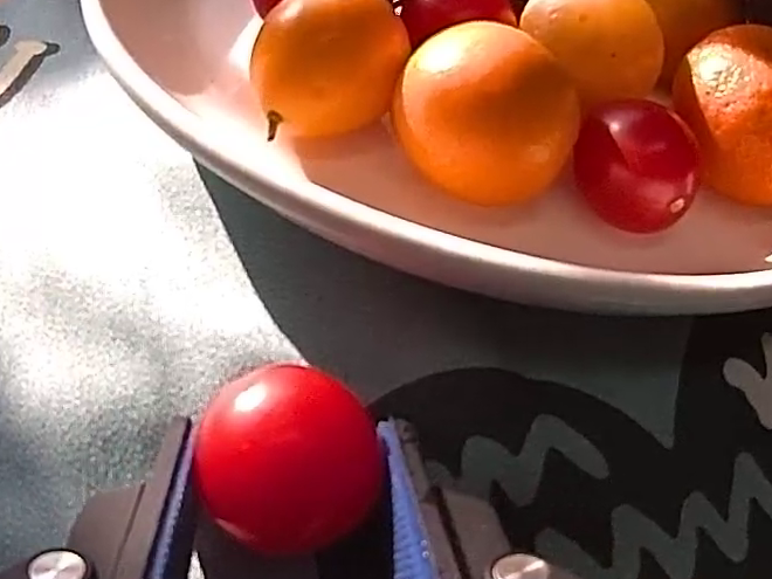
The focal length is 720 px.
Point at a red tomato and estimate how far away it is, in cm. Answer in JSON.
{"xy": [288, 456], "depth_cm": 10.3}
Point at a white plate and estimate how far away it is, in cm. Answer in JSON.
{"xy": [193, 38], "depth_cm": 19.0}
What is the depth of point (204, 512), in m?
0.12
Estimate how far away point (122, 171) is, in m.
0.17
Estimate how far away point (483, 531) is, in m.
0.09
